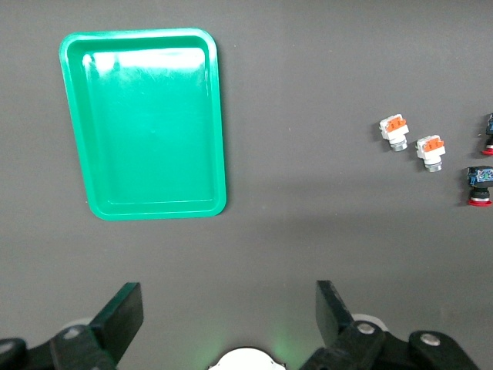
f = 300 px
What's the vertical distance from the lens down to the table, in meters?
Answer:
About 0.565 m.
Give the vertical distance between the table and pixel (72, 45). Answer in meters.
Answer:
About 0.026 m.
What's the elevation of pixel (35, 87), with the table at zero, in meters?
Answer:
About 0.000 m.
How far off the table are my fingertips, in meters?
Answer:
About 0.425 m.
